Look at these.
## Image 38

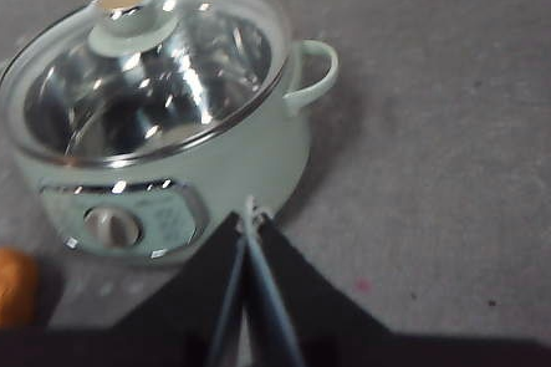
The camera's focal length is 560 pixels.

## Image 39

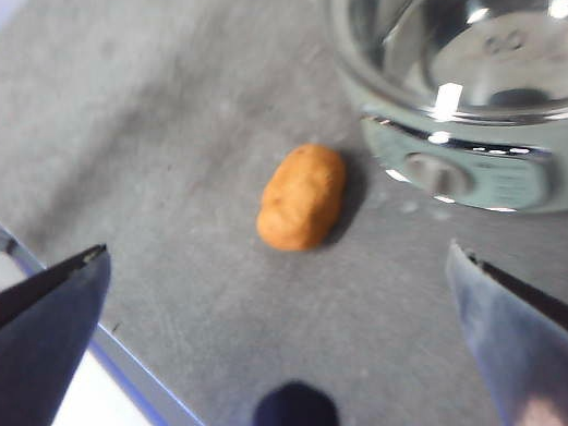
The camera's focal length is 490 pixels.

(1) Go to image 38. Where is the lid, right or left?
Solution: left
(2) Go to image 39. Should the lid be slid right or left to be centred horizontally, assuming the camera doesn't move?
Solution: left
